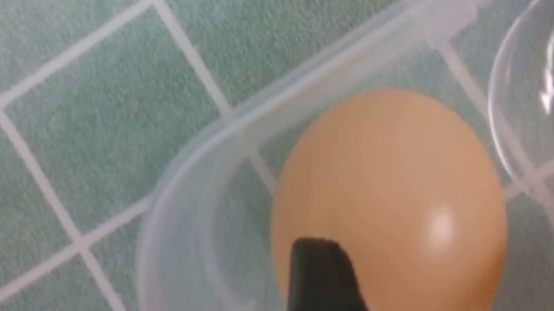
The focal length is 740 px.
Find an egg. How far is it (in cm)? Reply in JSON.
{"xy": [389, 176], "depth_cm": 12.8}
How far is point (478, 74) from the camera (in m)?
0.158
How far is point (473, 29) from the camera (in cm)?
15.8
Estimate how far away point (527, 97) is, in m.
0.156
